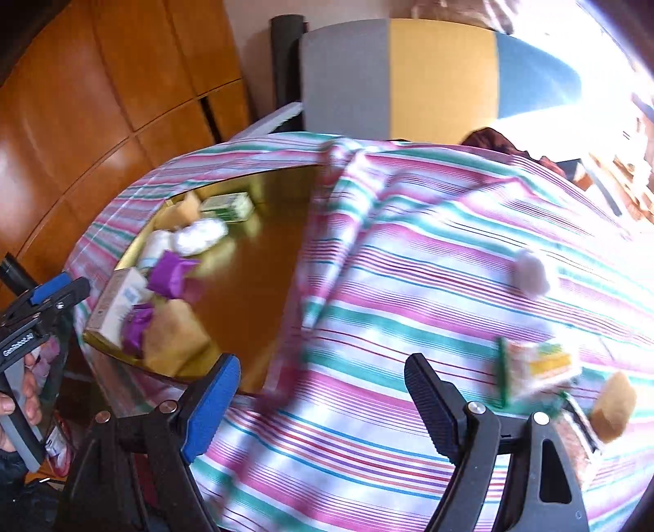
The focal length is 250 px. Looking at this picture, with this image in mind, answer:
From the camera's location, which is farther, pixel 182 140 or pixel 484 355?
pixel 182 140

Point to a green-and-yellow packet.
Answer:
[536,368]

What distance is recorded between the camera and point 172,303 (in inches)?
8.49

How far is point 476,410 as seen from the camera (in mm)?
65

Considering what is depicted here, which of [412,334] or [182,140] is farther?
[182,140]

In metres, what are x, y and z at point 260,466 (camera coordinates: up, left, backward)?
(-0.136, 0.046, -0.150)

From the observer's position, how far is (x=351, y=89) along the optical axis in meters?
0.720

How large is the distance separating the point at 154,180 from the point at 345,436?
0.812 m

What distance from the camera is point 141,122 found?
2.168 feet

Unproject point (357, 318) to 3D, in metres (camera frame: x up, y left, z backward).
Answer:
(-0.028, -0.030, -0.213)

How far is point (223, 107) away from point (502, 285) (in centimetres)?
137.4

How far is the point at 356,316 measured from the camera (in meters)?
0.214

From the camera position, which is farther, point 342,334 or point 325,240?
point 325,240

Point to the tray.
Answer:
[254, 286]

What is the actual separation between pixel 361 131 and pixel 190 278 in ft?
2.791

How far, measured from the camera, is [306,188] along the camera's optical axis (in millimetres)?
323

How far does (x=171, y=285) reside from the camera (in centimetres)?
25.2

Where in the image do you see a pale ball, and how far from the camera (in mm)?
(531, 271), 187 mm

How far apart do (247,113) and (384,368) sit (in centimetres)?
149.6

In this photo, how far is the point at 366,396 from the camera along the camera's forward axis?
6.85 inches
